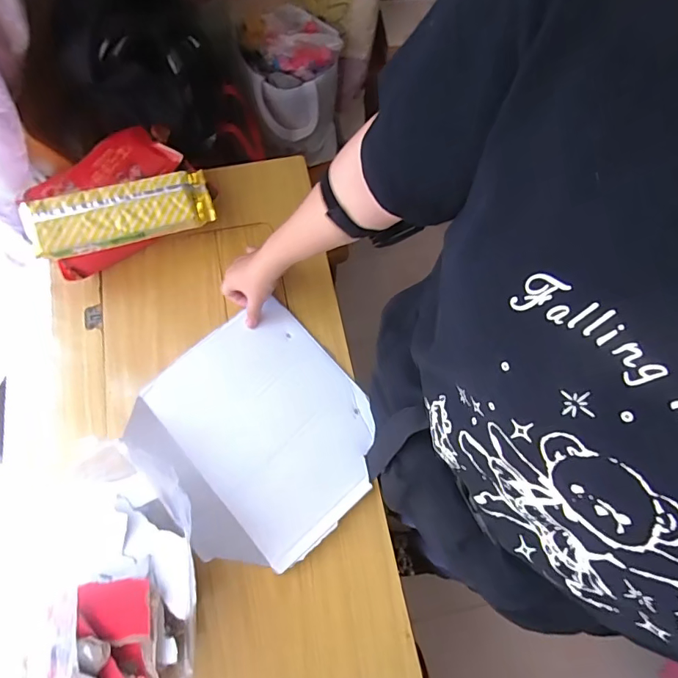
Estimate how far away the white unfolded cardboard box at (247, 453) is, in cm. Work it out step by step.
Edge pixels: (179, 358), (334, 530)
Actual size ≈ 31.5 cm
Size in pixels = √((334 − 179)² + (530 − 358)²) = 232 px
Focal length ≈ 450 px
Distance = focal length × actual size ÷ size in pixels = 450 × 31.5 ÷ 232 = 61.1 cm
